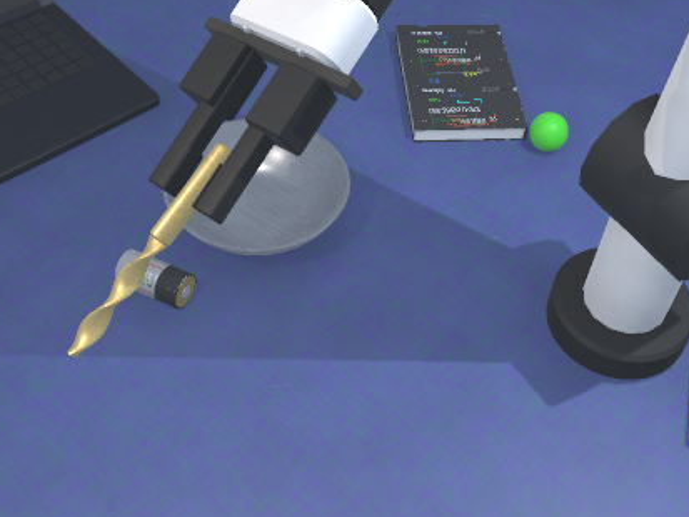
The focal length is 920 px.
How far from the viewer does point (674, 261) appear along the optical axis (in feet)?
2.120

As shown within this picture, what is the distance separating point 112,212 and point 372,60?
34.6 centimetres

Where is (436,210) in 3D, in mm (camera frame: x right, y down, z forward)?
(90, -46, 901)

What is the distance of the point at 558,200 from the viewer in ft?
3.000

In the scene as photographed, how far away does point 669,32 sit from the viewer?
1100 millimetres

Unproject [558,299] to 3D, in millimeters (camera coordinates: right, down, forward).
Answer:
(185, 35, 791)

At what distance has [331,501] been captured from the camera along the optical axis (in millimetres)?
703

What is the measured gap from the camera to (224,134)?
0.909 metres

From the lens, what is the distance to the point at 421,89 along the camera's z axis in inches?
38.97

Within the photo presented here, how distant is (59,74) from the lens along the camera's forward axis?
99.1 cm

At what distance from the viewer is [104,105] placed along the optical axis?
0.964 metres

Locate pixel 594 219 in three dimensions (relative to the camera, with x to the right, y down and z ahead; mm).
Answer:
(247, -39, 900)

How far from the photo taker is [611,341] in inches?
30.04
